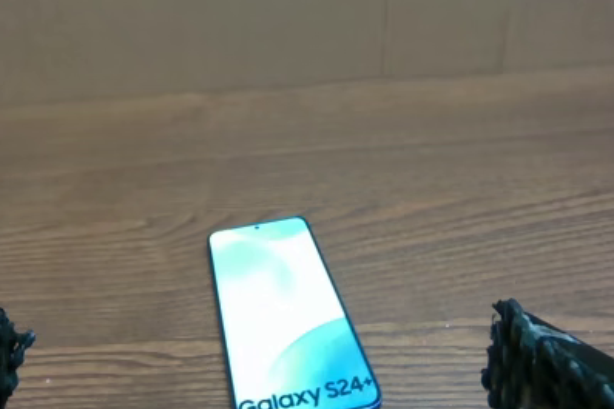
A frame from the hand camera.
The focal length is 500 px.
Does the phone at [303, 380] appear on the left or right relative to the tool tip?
Confirmed: right.
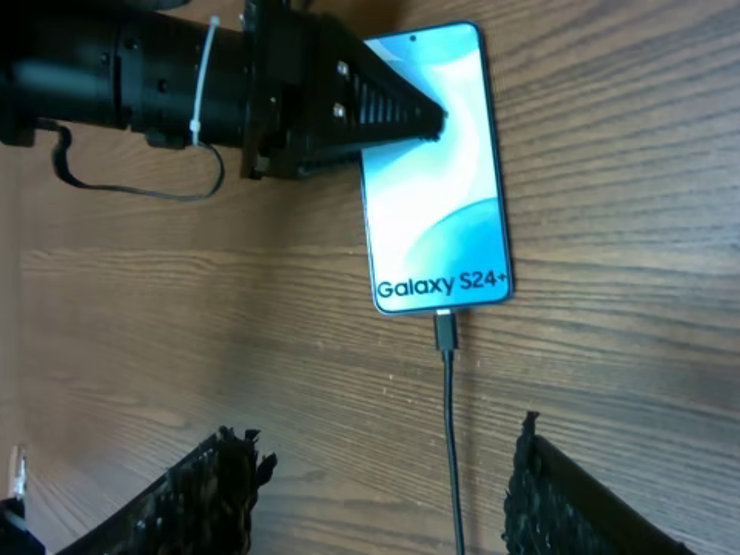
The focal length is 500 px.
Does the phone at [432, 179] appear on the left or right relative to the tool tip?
Confirmed: right.
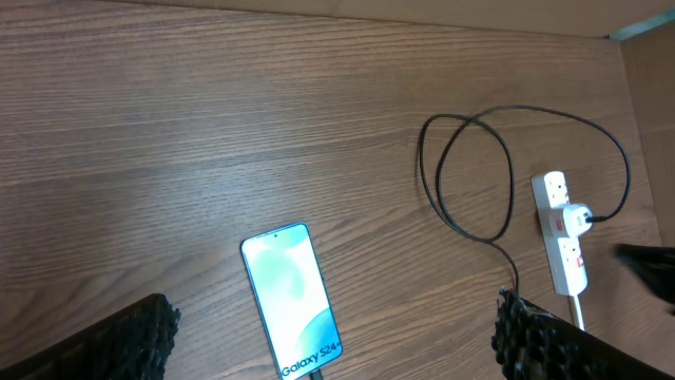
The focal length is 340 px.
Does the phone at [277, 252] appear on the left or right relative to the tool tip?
Confirmed: left.
